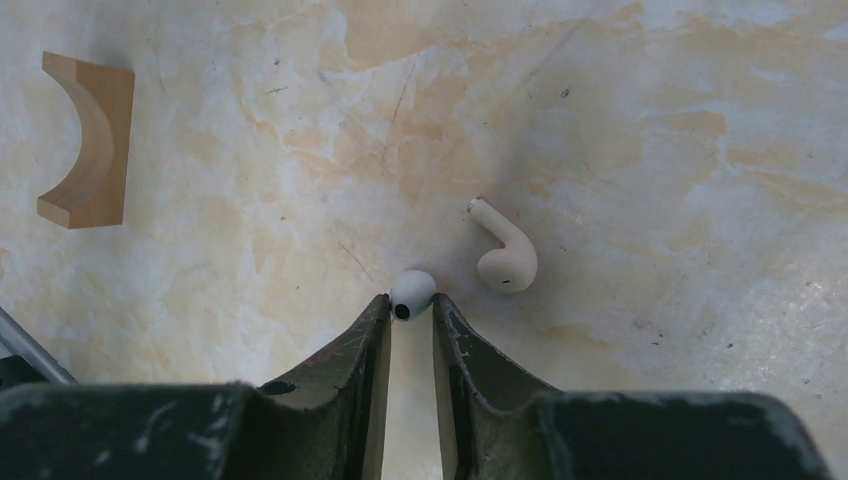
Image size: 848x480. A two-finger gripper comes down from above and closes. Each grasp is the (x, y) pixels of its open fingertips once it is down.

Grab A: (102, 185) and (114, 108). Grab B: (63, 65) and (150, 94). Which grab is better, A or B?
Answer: B

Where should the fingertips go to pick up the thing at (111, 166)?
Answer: [[93, 230], [122, 55]]

